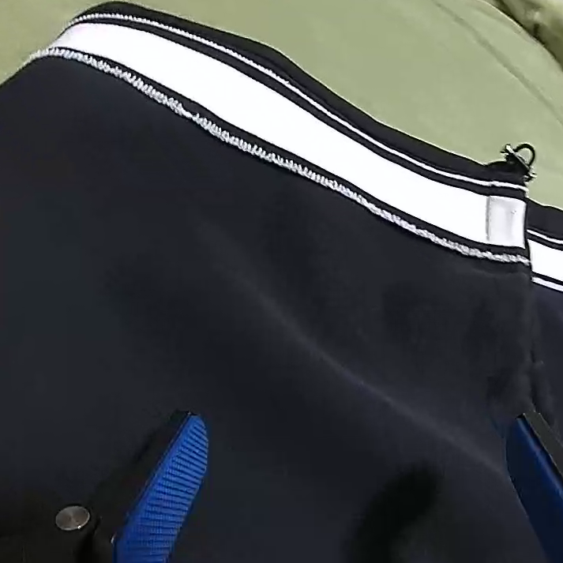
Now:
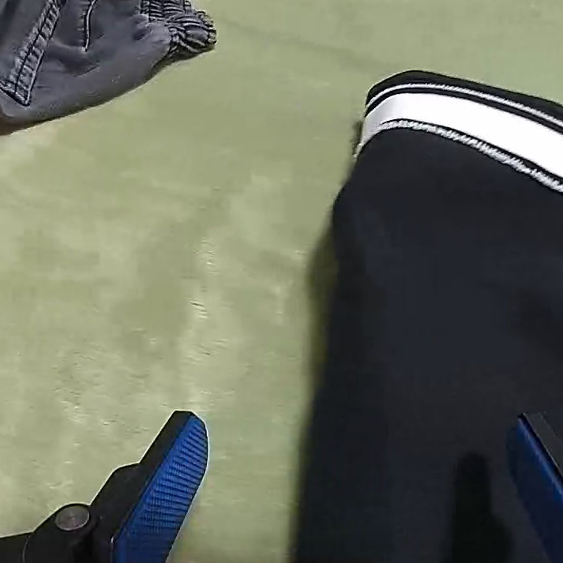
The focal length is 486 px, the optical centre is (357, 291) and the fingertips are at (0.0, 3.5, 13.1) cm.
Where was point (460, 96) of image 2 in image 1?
[147, 30]
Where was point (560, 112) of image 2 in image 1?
[267, 57]
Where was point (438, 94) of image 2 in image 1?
[123, 25]
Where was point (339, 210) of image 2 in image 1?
out of view
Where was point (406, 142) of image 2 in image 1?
[52, 72]
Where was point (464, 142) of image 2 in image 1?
[117, 75]
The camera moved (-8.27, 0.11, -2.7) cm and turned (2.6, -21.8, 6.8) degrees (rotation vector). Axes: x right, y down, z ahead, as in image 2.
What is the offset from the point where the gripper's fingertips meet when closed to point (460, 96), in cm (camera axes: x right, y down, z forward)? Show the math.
Same point in image 1: (147, 30)
Lens distortion: too large to triangulate
Depth ≈ 23.4 cm
Right of the camera ≈ 5.4 cm
Down from the camera ≈ -10.1 cm
From the fingertips = (right, down, depth) - fingertips = (5.4, -10.1, 23.4) - (0.0, 3.5, 13.1) = (5.4, -13.6, 10.3) cm
Would closing now pinch that exact spot? no
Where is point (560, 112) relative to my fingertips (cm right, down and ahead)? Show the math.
Same point in image 1: (267, 57)
Lens distortion: too large to triangulate
Depth ≈ 24.2 cm
Right of the camera ≈ 11.3 cm
Down from the camera ≈ -10.0 cm
From the fingertips = (right, down, depth) - fingertips = (11.3, -10.0, 24.2) - (0.0, 3.5, 13.1) = (11.3, -13.5, 11.1) cm
Would closing now pinch that exact spot? no
